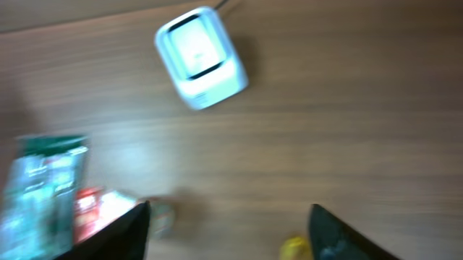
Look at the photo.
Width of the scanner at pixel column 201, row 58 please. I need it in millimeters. Approx. 103 mm.
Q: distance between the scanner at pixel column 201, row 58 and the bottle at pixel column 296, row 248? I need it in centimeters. Approx. 30.2 cm.
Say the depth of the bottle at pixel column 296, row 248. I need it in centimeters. Approx. 32.5 cm.
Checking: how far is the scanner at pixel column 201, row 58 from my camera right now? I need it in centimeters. Approx. 34.4 cm.
